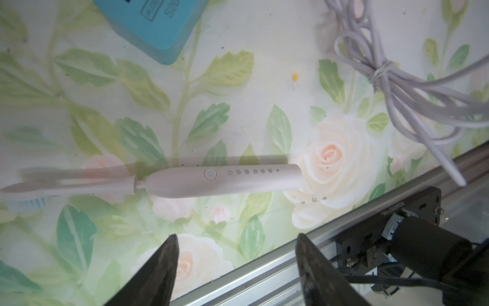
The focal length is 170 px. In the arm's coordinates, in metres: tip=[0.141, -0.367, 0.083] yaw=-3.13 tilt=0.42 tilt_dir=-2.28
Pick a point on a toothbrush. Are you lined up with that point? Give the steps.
Toothbrush: at (222, 180)
Spot straight below the gripper: (217, 191)
Gap right in the picture ≈ 0.001 m
Gap up in the picture ≈ 0.018 m
Picture right, in the arm's axes = (cos(yaw), sin(yaw)) = (cos(-3.13), sin(-3.13)) = (-1.000, -0.012)
Picture up, in the arm's axes = (-sin(yaw), cos(yaw)) = (0.012, -1.000)
Move = gap right × picture right + gap up × picture up = 0.001 × (-1.000, -0.012) + 0.018 × (0.012, -1.000) = (-0.001, -0.018) m
Goal = tip + move = (0.141, -0.367) + (-0.001, -0.018) = (0.140, -0.385) m
Distance to move = √((-0.001)² + (-0.018)²) = 0.018 m
Lined up (within 0.02 m)? 0.018 < 0.02, so yes
